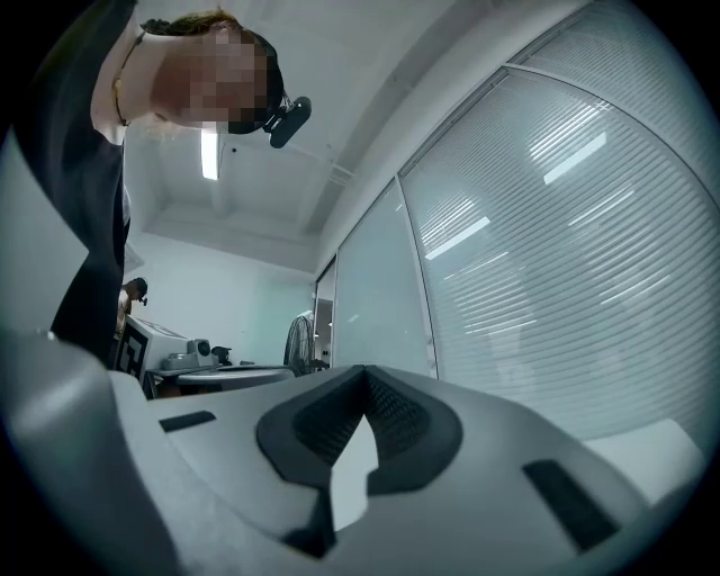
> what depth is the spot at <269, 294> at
215.5cm
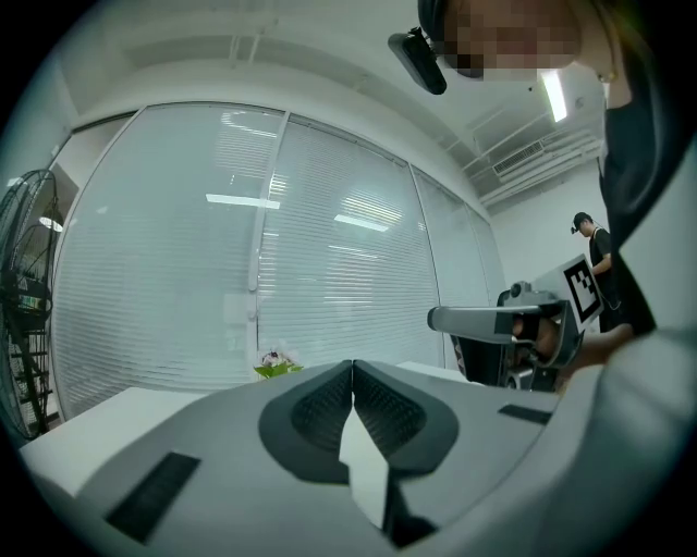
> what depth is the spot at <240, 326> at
50.3cm
